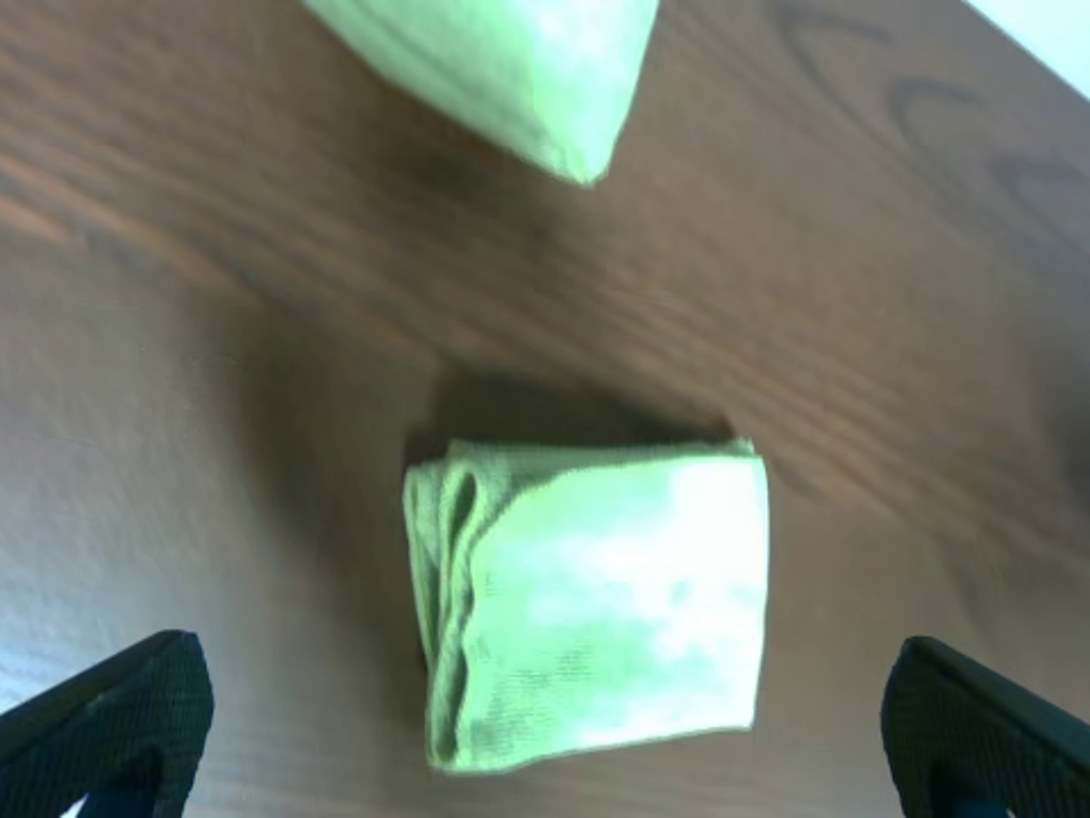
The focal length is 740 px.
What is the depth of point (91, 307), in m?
0.237
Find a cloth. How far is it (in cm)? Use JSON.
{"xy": [591, 548], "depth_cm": 25.8}
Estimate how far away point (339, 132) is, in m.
0.279
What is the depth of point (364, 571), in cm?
26.7
